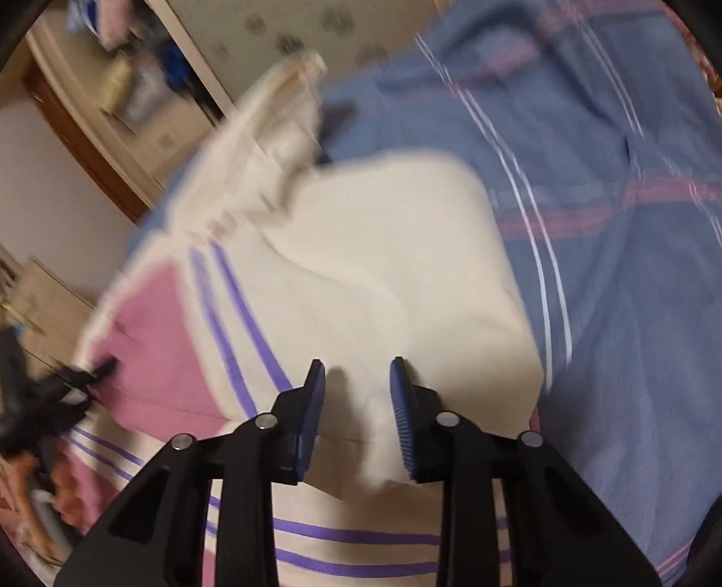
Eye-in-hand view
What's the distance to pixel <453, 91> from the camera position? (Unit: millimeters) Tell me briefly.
Along the camera's viewing axis, pixel <453, 91> is 378 mm out.

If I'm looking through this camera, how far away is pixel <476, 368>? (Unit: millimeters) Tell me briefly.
Along the camera's viewing axis, pixel <476, 368> is 114 mm out.

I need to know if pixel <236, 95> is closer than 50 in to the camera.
yes

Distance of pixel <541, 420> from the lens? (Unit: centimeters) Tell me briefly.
Looking through the camera, pixel <541, 420> is about 12.4 cm away.

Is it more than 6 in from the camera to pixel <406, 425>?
no

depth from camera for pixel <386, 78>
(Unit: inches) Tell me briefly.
From where the picture was taken, pixel <386, 78> is about 19.3 in away.

